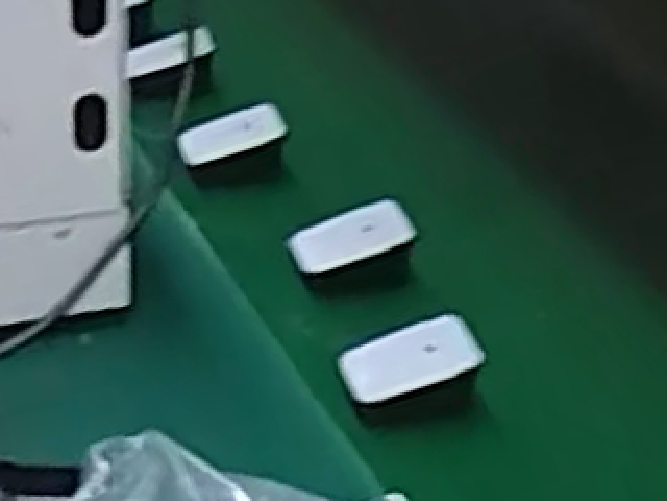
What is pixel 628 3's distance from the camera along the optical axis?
71.49 inches

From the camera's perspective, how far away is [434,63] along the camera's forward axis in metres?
1.904

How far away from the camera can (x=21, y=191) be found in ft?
2.368

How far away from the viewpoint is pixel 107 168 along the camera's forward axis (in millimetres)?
734

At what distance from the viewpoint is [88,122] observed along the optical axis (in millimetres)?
717

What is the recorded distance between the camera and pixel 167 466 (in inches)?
22.88

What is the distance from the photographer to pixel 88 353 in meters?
0.778

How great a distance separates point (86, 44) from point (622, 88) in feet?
4.207

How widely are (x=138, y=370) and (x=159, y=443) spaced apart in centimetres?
19.7

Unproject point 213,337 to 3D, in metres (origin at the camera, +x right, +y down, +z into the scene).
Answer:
(-0.068, 0.049, 0.786)

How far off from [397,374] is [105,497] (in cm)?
21.9

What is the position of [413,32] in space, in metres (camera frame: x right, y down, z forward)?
(0.107, -0.293, 1.889)

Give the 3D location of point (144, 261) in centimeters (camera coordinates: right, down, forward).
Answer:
(-10.8, 0.7, 78.7)

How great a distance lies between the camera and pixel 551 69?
73.89 inches

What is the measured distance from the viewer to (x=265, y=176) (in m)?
0.954
